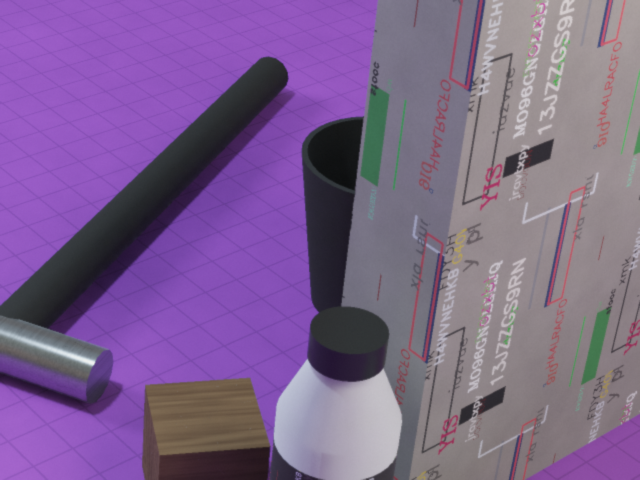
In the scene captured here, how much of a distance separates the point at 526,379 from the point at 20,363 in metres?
0.237

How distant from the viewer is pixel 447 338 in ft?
2.074

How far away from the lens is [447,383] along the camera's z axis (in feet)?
2.127

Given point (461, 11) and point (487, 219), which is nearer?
point (461, 11)

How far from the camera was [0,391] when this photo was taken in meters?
0.755

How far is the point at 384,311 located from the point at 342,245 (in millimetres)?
150

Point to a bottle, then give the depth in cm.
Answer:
(339, 404), 59.5 cm

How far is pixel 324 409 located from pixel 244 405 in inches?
3.90

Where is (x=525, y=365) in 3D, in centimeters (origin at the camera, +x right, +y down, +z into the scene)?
(8.8, 5.4, 68.4)

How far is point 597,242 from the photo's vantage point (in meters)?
0.676

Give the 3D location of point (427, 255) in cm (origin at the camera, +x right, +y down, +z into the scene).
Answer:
(4.1, 0.6, 61.1)

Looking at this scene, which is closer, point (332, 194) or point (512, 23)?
point (512, 23)

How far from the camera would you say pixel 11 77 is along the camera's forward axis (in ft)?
3.339

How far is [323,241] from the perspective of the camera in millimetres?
797

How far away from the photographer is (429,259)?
2.003 ft

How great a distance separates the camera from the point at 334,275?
805 millimetres

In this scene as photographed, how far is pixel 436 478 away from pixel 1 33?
1.732ft

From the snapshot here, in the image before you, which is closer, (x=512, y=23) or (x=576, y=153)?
(x=512, y=23)
